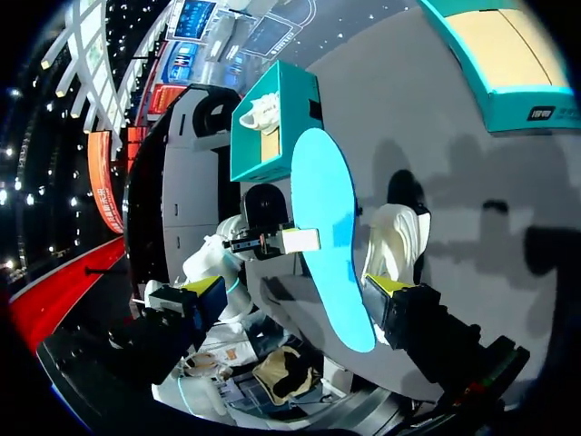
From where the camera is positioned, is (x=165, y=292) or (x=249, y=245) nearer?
(x=165, y=292)

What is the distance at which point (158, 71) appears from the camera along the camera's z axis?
13.068 feet

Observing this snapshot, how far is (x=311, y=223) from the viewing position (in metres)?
0.202

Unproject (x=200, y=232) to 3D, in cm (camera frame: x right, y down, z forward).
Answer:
(-123.8, 30.9, 230.3)

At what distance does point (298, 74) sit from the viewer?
0.449 metres

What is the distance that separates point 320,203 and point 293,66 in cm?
47.3

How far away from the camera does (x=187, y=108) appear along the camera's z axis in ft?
7.126

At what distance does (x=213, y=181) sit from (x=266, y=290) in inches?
80.22

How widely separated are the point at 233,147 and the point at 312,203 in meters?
0.624

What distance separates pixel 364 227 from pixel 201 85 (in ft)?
10.601

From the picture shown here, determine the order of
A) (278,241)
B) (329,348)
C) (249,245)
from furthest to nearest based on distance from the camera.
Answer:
(329,348) → (249,245) → (278,241)

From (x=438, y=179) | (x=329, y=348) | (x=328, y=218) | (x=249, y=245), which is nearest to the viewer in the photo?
(x=328, y=218)

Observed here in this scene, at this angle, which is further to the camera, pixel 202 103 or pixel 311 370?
pixel 202 103

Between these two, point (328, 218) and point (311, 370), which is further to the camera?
point (311, 370)

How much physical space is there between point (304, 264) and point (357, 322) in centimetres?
42.2

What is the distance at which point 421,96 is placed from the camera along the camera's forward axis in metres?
0.266

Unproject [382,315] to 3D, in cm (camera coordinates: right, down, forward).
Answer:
(4.5, 5.5, 8.1)

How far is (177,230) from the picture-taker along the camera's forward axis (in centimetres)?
212.0

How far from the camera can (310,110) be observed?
465mm

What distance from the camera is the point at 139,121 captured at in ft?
13.087

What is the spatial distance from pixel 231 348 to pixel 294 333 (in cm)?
82.8

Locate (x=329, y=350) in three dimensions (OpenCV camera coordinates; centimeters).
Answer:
(11.0, 45.1, 49.1)

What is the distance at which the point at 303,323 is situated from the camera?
0.596 meters
